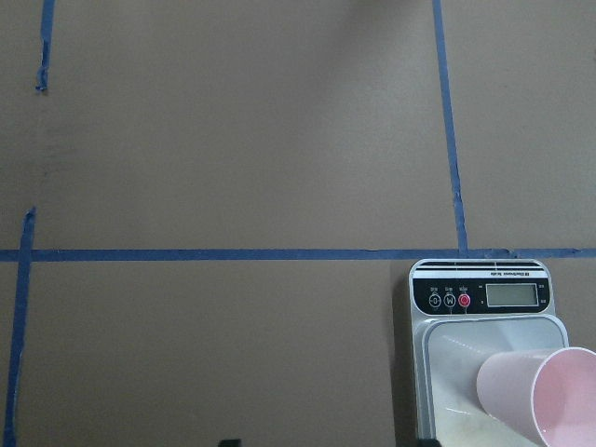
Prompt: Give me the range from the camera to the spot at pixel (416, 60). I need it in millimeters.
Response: About 465 mm.

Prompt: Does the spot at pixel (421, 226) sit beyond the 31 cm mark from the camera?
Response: Yes

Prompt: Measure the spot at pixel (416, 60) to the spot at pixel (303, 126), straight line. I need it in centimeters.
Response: My estimate is 15.0 cm.

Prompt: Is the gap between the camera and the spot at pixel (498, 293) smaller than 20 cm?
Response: No

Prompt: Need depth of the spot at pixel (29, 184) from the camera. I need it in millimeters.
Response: 374 mm.

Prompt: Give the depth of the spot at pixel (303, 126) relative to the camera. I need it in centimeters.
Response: Roughly 42.9 cm.

